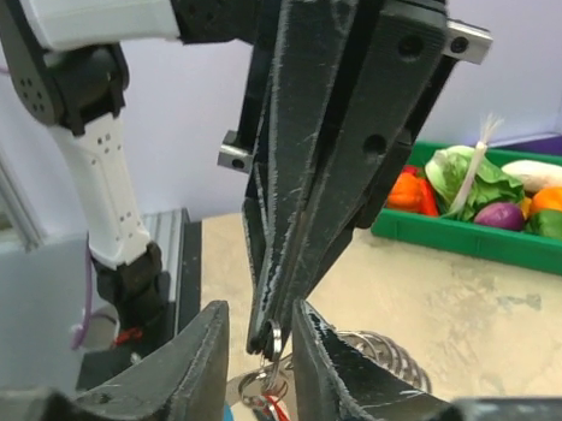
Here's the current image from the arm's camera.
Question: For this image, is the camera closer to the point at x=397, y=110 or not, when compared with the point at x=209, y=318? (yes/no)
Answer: No

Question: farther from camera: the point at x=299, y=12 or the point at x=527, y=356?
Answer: The point at x=527, y=356

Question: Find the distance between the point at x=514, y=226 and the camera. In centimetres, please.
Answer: 68.8 centimeters

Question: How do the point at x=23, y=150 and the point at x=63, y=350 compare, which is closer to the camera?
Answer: The point at x=63, y=350

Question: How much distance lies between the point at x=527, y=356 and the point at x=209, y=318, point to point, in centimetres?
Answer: 56.6 centimeters

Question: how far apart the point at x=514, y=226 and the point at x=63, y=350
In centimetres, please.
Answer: 67.7 centimeters

